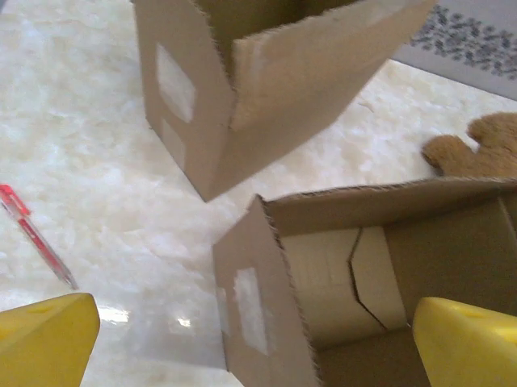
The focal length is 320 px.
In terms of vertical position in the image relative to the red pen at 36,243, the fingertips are further down.
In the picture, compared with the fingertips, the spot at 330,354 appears lower.
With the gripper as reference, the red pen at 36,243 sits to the left.
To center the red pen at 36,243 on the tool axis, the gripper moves 22.0 cm left and 10.9 cm down.
